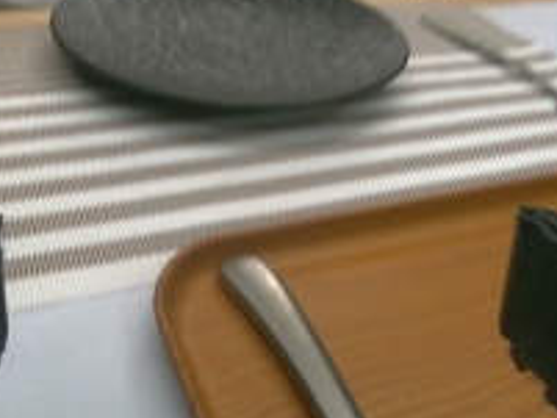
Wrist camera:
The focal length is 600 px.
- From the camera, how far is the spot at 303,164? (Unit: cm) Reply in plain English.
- In camera coordinates, the spot at 303,164 has a depth of 28.1 centimetres.
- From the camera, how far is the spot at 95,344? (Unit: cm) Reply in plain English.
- In camera coordinates, the spot at 95,344 has a depth of 18.1 centimetres.
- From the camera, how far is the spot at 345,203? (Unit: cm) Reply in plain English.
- In camera coordinates, the spot at 345,203 has a depth of 26.1 centimetres.
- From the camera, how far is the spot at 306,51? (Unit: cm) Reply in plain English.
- In camera coordinates, the spot at 306,51 has a depth of 36.7 centimetres.
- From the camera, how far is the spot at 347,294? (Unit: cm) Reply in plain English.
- In camera coordinates, the spot at 347,294 has a depth of 21.3 centimetres.
